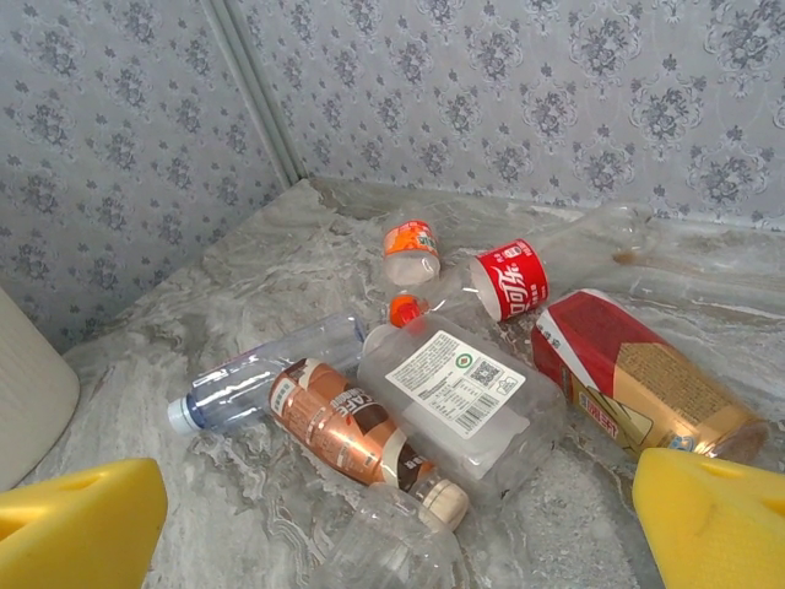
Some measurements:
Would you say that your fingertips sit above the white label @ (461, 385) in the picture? no
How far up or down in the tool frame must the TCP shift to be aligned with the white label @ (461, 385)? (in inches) down by 5.0 in
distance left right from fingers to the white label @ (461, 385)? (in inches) right by 1.8 in
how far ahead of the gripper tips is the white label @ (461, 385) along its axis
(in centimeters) 20.5 cm
